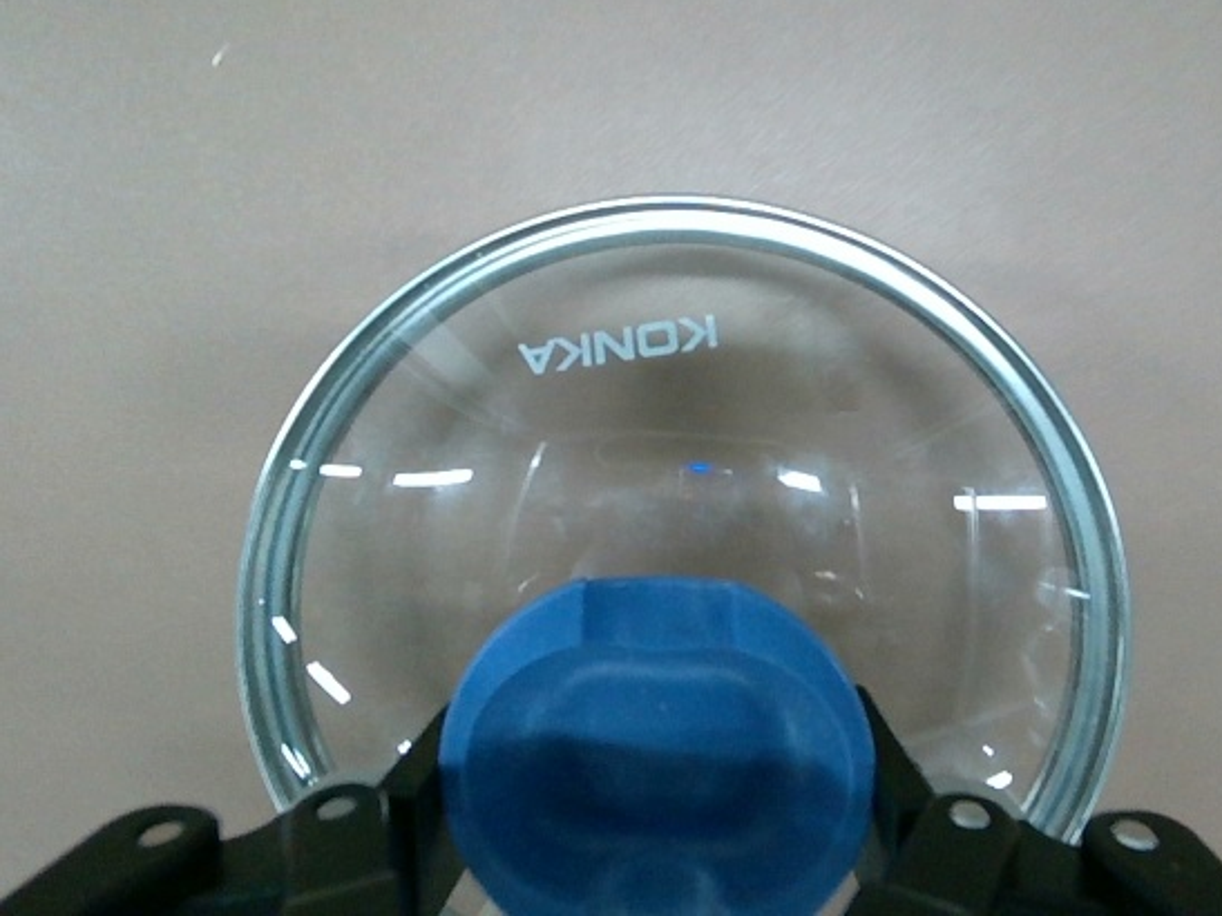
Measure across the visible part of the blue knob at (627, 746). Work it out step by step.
Actual size ~ 6.1 cm
Edge pixels: (441, 746), (872, 746)
Apparent size = 872 - 441 = 431 px
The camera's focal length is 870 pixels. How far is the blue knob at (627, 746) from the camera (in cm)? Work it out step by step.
Depth = focal length * actual size / apparent size = 870 * 6.1 / 431 = 12.3 cm
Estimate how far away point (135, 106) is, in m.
0.210
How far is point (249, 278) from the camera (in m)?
0.215
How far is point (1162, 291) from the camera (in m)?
0.216
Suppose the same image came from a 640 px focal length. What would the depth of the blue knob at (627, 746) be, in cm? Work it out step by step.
Depth = focal length * actual size / apparent size = 640 * 6.1 / 431 = 9.1 cm
